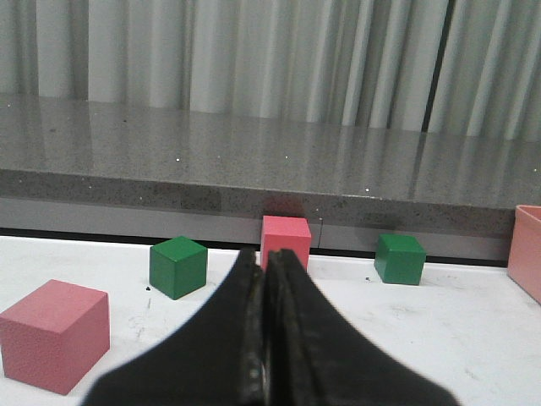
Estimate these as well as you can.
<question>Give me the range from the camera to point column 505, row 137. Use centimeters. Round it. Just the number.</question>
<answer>122</answer>
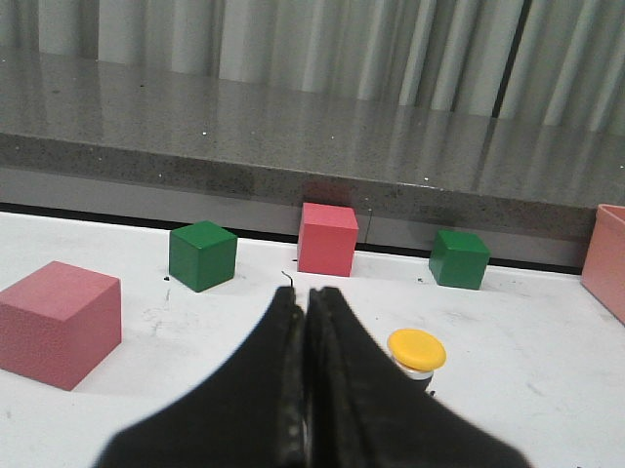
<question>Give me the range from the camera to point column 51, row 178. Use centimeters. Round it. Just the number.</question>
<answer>56</answer>
